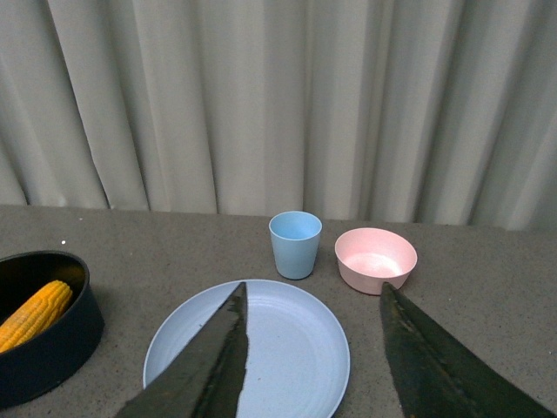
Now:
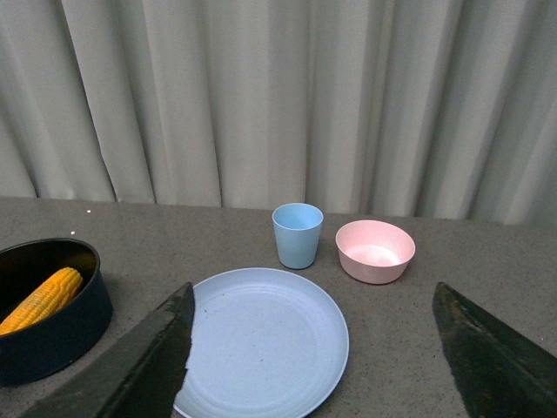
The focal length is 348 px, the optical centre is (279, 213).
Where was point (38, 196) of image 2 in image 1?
[29, 203]
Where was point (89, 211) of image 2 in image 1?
[81, 218]
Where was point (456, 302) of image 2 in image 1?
on the gripper
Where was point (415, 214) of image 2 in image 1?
[416, 220]
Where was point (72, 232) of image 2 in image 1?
[63, 242]
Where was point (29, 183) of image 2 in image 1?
[18, 189]
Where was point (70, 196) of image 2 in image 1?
[62, 203]
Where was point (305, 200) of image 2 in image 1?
[303, 206]
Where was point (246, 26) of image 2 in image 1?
[241, 28]
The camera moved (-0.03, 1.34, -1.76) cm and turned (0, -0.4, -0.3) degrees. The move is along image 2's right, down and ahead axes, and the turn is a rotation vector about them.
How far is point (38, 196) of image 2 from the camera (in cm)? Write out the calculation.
Same point in image 1: (29, 203)
Lens distortion: small
Corrected for the turn = (29, 203) rotated by (0, 0.4, 0.3) degrees = (33, 202)
Parallax in y = 202 − 196 = 6 px, too small to triangulate
Estimated depth ≈ 78.3 cm
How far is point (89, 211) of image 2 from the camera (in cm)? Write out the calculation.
Same point in image 1: (81, 218)
Lens distortion: small
Corrected for the turn = (81, 218) rotated by (0, 0.4, 0.3) degrees = (84, 217)
Parallax in y = 217 − 211 = 6 px, too small to triangulate
Estimated depth ≈ 71.5 cm
